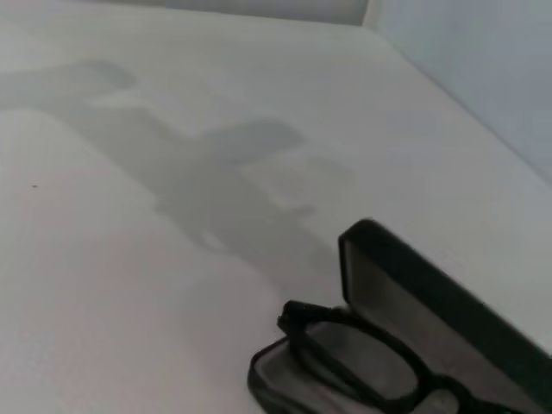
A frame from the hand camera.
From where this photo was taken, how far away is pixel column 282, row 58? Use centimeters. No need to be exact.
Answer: Looks like 55 cm.
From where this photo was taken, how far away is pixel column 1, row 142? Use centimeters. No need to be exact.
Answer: Looks like 34 cm.
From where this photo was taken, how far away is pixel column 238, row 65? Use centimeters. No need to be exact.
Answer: Looks like 51 cm.
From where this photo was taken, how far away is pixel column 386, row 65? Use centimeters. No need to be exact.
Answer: Looks like 59 cm.
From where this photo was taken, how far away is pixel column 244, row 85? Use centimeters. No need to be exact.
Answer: Looks like 48 cm.
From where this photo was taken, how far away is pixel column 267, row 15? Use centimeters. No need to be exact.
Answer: Looks like 63 cm.
